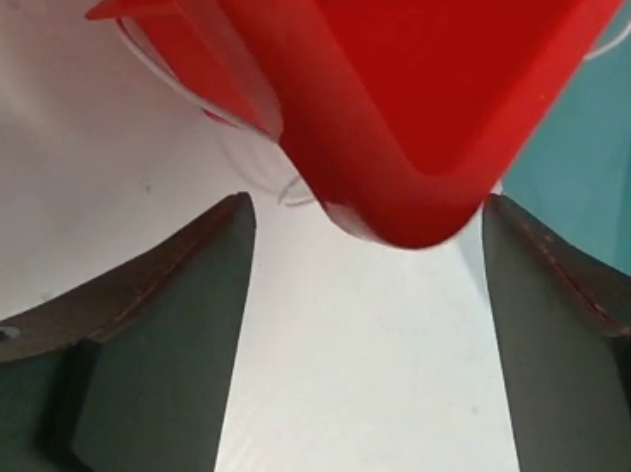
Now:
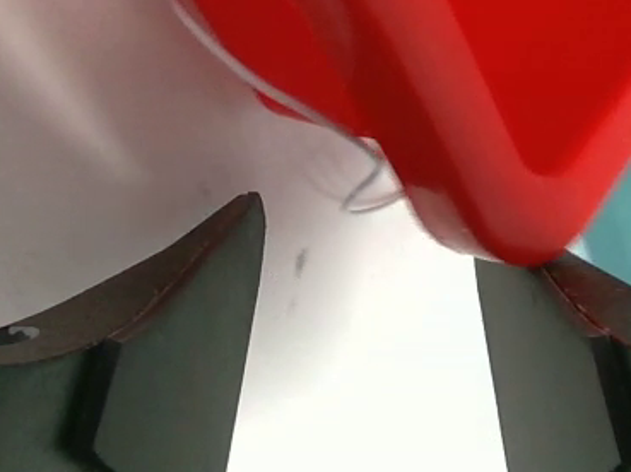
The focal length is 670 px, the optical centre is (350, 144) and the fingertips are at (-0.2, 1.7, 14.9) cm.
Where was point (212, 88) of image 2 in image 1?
[155, 96]
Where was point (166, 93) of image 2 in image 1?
[113, 102]
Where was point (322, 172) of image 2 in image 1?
[260, 171]
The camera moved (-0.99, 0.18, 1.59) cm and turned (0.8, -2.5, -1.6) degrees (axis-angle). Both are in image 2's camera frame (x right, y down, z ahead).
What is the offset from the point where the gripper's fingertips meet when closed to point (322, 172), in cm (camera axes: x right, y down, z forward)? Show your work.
Same point in image 1: (260, 171)
Lens distortion: small
With the camera's turn undone = (260, 171) rotated by (-0.8, 2.5, 1.6) degrees = (289, 178)
Parallax in x = 289 − 322 = -33 px
Pixels from centre = 289 − 350 = -61 px
Depth = (focal length × move right − pixels from centre × move ahead) / parallax = (670 × (-0.99) − (-61) × 1.59) / (-33) = (-663.3 − (-96.99)) / (-33) = -566.31 / (-33) = 17.2 cm
Right of the camera = (x − centre x) × depth / focal length = (322 − 350) × 17.2 / 670 = -0.7 cm
Down from the camera = (y − centre y) × depth / focal length = (172 − 144) × 17.2 / 670 = 0.7 cm
From the fingertips = (right, down, depth) − fingertips = (-0.7, 0.7, 17.2) − (-0.2, 1.7, 14.9) = (-0.5, -1.0, 2.3) cm
Would the fingertips close on that exact spot? no
